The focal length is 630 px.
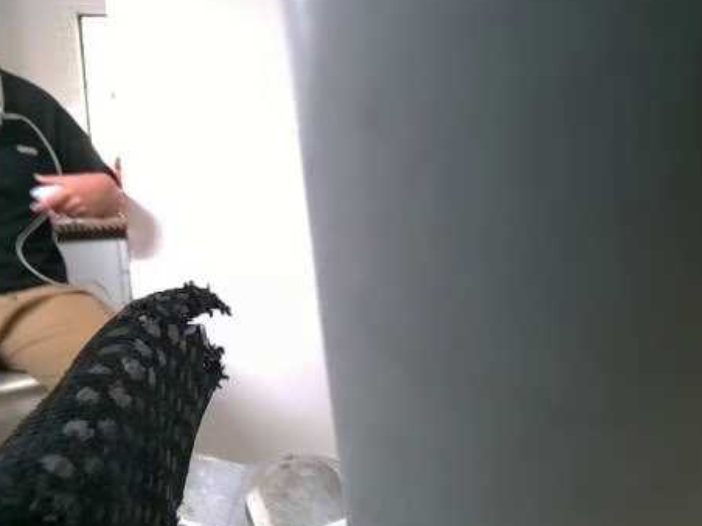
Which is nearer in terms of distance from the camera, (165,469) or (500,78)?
(500,78)

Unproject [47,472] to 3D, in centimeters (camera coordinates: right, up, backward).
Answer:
(-2.9, -2.0, -6.0)

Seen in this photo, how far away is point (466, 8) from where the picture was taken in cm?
4.2

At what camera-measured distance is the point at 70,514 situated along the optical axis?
5.7cm

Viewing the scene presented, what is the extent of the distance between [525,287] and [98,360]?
54mm

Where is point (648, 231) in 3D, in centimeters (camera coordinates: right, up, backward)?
(1.9, 0.2, -4.1)

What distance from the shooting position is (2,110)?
1159 mm

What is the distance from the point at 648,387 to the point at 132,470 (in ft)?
0.16

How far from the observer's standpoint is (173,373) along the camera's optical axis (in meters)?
0.09

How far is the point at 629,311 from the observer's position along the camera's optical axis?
0.141ft

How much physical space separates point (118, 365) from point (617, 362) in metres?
0.06

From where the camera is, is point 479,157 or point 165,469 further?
point 165,469

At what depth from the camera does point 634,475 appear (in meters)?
0.05

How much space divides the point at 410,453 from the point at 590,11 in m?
0.04

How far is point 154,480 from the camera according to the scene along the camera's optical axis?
0.07 meters

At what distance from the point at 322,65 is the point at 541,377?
0.03 meters

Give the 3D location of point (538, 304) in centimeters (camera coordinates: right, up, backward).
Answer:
(1.4, -0.3, -4.6)

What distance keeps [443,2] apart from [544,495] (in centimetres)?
4.2

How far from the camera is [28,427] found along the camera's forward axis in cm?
6.9

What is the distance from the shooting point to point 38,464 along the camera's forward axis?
0.06 metres
